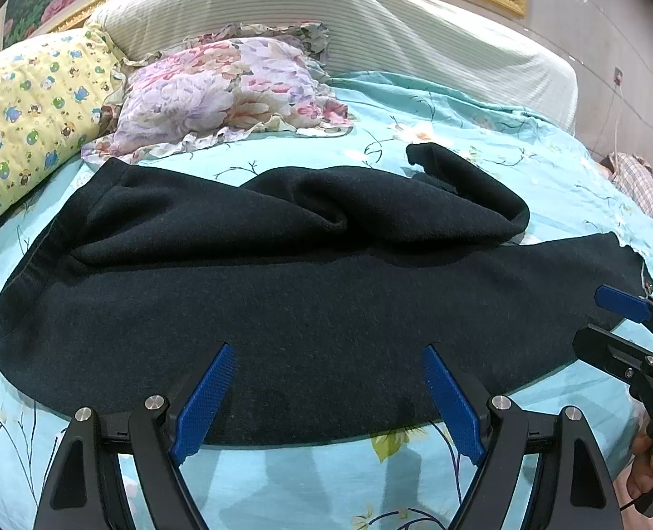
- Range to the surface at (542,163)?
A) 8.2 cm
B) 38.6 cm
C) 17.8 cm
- B) 38.6 cm
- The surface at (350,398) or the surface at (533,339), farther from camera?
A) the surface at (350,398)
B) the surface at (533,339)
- B) the surface at (533,339)
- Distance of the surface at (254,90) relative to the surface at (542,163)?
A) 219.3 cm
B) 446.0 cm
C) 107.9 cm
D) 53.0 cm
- D) 53.0 cm
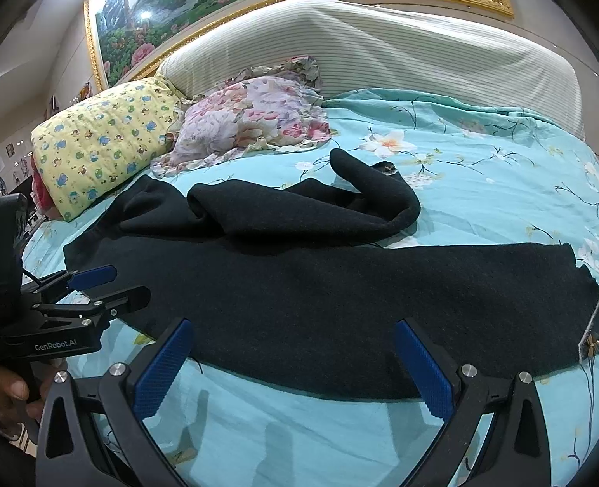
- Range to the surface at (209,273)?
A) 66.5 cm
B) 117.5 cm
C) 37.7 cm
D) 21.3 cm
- D) 21.3 cm
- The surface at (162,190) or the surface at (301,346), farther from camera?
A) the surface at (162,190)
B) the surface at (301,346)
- A) the surface at (162,190)
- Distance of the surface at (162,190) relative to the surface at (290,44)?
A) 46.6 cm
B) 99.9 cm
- A) 46.6 cm
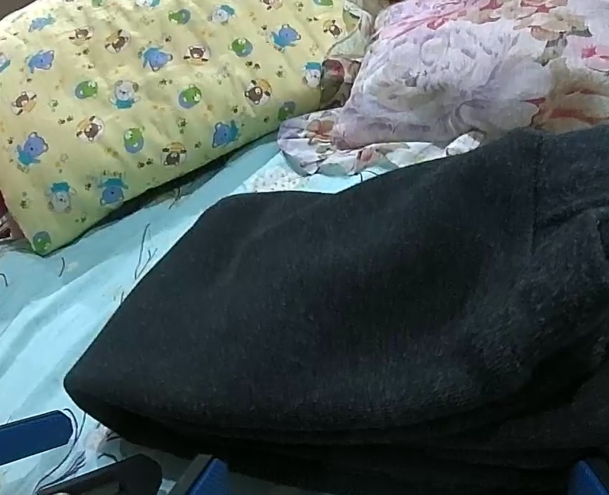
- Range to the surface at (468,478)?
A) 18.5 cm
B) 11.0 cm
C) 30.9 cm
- B) 11.0 cm
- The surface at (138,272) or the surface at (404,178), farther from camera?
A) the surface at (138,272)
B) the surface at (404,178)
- A) the surface at (138,272)
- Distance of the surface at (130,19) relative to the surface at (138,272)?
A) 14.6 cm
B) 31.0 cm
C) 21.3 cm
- B) 31.0 cm
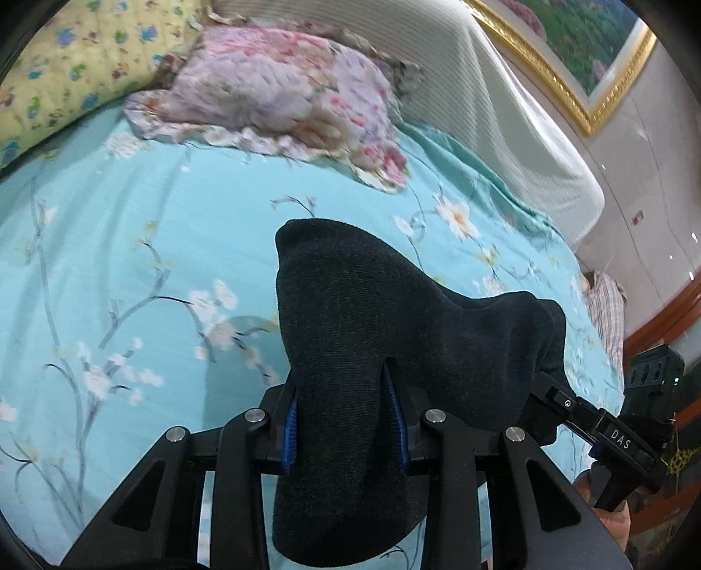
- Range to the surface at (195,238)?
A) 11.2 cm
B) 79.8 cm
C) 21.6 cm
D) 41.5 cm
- C) 21.6 cm
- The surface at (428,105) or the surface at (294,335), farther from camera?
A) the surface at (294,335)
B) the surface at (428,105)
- B) the surface at (428,105)
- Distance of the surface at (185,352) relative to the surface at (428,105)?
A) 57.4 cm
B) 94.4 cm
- A) 57.4 cm
